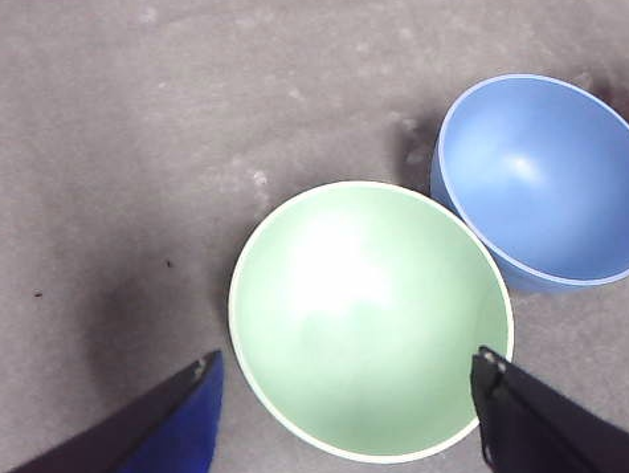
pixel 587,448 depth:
2.9 inches.
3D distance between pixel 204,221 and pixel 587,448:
13.8 inches.
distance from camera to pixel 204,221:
15.9 inches.
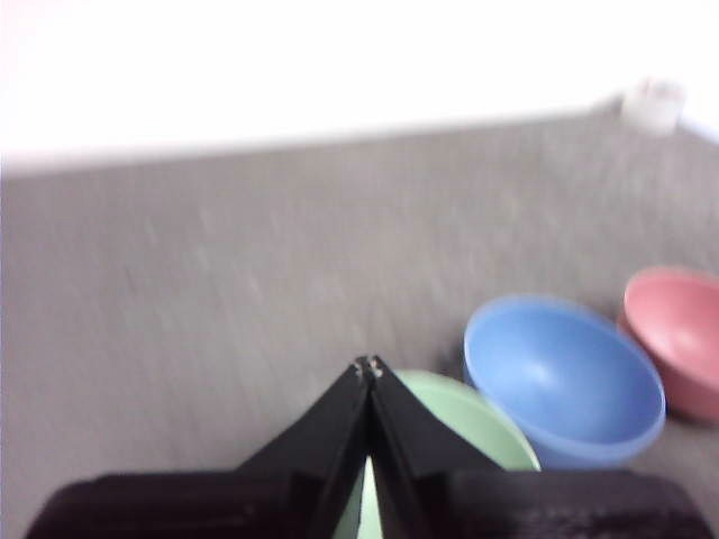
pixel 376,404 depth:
4.1 inches.
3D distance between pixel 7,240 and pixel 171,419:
14.3 inches.
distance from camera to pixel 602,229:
28.2 inches.
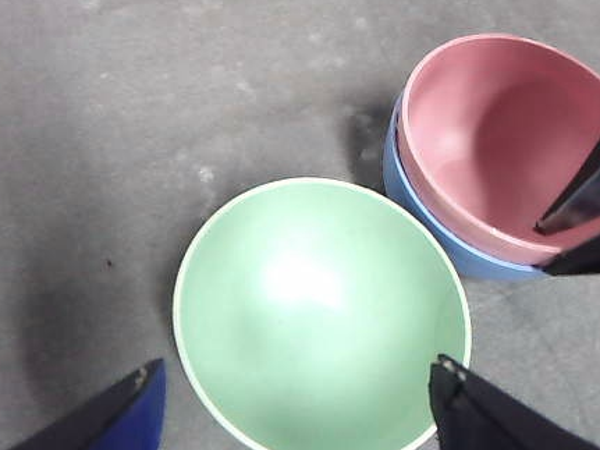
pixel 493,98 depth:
16.4 inches.
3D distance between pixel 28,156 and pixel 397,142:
9.1 inches.
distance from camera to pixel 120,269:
15.0 inches.
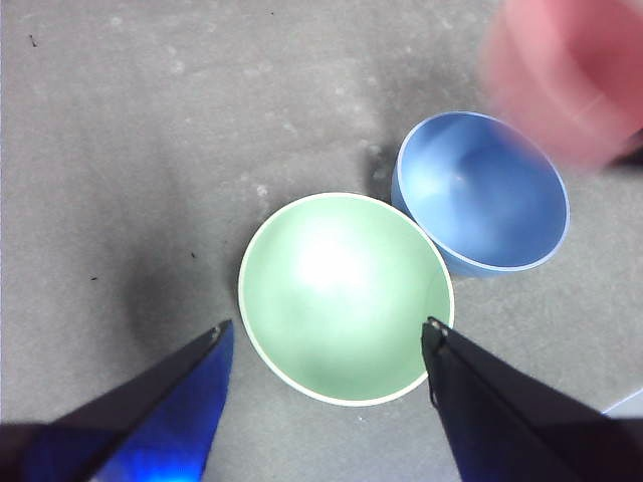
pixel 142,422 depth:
3.1 inches.
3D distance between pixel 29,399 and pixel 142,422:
12.0 inches.
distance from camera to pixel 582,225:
18.6 inches.
